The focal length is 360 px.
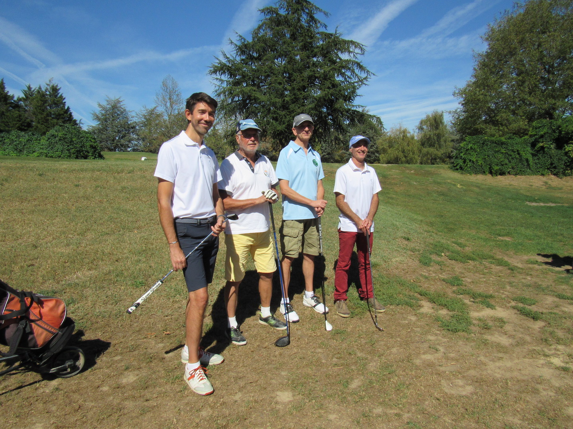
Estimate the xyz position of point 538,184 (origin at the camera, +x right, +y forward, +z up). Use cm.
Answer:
(1485, 2111, 174)

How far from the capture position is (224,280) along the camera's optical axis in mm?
5398

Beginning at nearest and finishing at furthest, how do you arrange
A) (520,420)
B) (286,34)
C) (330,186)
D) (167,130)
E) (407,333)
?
(520,420), (407,333), (330,186), (286,34), (167,130)

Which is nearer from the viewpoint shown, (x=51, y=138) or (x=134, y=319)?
(x=134, y=319)

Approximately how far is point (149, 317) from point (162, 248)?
6.89ft

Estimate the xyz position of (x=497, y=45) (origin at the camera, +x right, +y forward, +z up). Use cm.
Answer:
(1853, 3145, 1484)

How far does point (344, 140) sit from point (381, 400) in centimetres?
3019

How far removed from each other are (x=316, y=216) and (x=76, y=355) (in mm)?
2936

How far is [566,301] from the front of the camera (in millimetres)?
5203

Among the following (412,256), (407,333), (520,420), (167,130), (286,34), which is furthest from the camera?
(167,130)

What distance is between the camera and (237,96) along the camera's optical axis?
1031 inches

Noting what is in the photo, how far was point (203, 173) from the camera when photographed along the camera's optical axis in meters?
3.15

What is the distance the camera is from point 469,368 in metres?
3.43

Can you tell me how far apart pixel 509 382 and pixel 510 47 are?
36501mm

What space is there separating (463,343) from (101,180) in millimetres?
9887

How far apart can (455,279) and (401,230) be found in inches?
131

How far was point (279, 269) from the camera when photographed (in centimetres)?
431

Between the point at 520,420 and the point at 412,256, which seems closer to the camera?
the point at 520,420

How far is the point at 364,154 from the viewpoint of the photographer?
15.2 feet

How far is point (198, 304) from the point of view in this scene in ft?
10.3

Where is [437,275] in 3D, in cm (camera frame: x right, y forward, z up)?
(269, 639, -109)

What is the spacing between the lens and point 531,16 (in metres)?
30.3

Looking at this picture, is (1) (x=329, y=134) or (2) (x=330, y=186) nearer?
(2) (x=330, y=186)
